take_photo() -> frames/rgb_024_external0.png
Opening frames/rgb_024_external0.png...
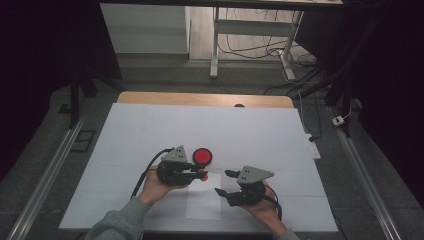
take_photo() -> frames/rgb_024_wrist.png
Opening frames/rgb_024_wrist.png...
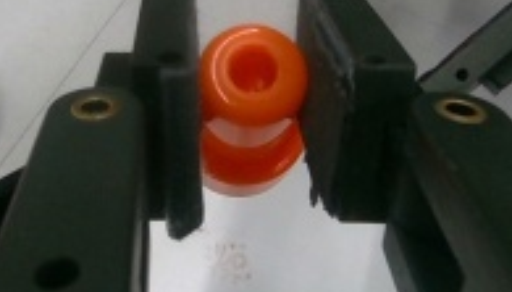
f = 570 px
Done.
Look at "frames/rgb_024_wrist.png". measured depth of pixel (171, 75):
8.1 cm
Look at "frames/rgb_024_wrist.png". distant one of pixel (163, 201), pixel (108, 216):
Pixel (163, 201)
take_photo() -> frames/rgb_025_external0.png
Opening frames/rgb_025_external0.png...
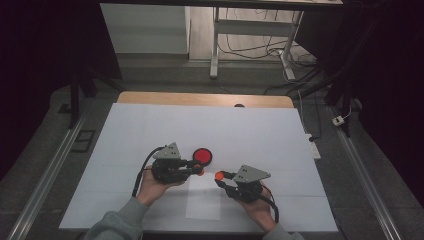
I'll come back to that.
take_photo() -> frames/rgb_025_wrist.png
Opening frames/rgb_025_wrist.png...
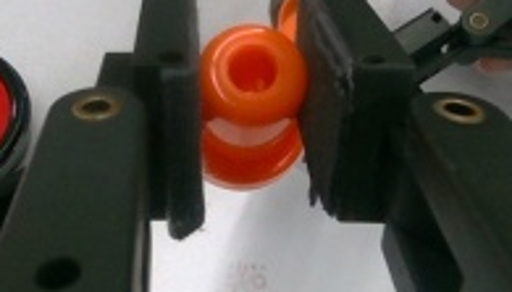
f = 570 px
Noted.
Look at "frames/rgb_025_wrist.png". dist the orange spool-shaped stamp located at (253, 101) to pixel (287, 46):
1.2 cm
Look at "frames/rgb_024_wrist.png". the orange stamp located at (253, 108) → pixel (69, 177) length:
4.3 cm
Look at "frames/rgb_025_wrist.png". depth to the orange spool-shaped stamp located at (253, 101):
9.8 cm
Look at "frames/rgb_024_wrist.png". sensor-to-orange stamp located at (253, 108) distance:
10.1 cm
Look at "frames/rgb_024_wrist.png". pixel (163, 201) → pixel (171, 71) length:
2.1 cm
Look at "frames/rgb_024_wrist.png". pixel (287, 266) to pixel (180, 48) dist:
12.5 cm
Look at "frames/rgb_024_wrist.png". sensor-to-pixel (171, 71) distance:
8.1 cm
